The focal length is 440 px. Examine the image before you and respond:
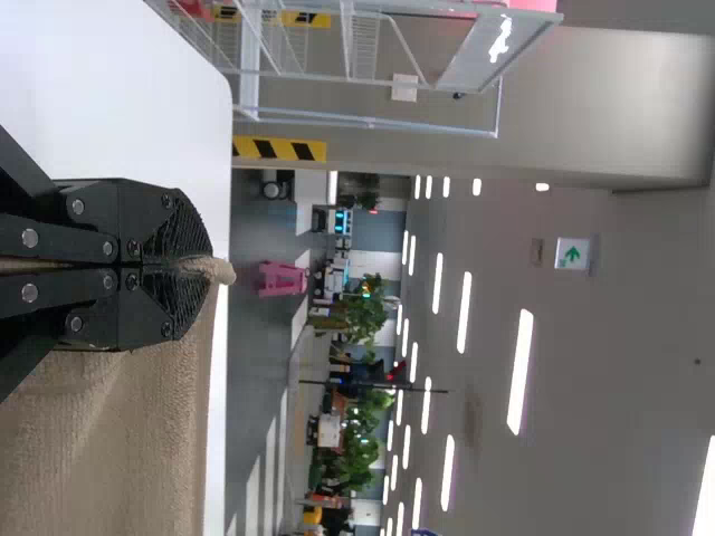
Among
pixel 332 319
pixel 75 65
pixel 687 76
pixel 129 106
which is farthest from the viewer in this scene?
pixel 332 319

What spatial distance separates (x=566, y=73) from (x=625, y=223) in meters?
1.226

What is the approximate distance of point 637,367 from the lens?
8.575 feet

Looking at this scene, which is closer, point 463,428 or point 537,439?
point 537,439

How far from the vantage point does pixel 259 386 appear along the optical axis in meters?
4.770

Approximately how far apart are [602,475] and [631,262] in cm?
143.2

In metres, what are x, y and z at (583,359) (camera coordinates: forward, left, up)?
(3.231, -1.682, -0.707)

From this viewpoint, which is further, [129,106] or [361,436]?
[361,436]

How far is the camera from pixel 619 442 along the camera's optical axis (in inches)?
108.06

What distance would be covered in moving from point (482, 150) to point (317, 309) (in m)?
7.158

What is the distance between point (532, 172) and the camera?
2.276 meters

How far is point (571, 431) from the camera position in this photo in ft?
10.943

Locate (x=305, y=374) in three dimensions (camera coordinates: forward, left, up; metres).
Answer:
(7.718, 0.900, -1.953)

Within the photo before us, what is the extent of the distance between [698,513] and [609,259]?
150.1cm

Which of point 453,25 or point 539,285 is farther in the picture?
point 539,285

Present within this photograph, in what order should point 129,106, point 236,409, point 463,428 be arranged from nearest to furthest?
point 129,106
point 236,409
point 463,428

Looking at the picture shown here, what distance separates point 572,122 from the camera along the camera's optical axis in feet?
6.878

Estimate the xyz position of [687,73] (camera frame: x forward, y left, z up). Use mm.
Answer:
(2047, -1559, 900)

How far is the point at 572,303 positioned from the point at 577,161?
65.92 inches

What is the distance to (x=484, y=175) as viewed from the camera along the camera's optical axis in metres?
2.578

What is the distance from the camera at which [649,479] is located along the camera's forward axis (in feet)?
8.057

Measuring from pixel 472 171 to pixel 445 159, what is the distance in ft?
1.083

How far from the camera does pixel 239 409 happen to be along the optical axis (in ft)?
13.128
